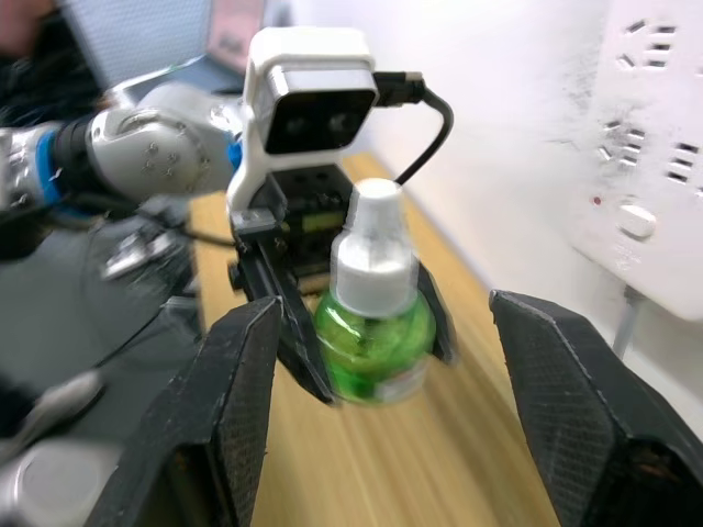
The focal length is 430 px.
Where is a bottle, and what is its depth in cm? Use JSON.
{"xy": [375, 321], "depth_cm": 14.1}
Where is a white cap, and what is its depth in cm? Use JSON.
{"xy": [375, 262], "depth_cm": 13.1}
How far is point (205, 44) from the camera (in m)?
0.988
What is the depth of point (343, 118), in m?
0.170
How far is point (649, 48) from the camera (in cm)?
16.4
